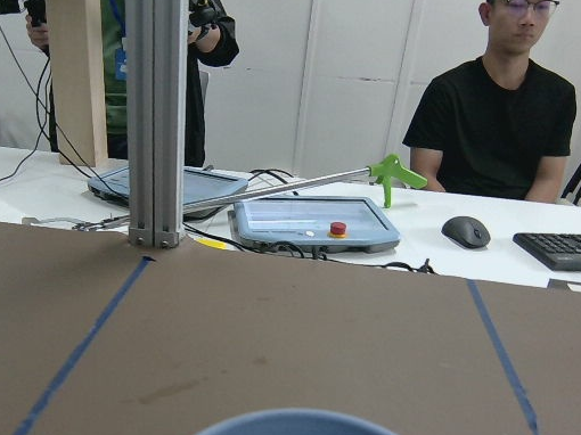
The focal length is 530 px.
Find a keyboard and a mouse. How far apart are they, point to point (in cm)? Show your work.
Keyboard: pixel (562, 251), depth ≈ 97.3 cm
Mouse: pixel (466, 230), depth ≈ 101.6 cm
Gap in the image plane ≈ 16.5 cm
Depth gap = 101.6 − 97.3 = 4.3 cm
Distance = √(gap in the image plane² + depth gap²) = √(16.5² + 4.3²) = 17.1 cm
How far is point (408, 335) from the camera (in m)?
0.537
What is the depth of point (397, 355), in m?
0.505
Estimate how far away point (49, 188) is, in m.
1.162
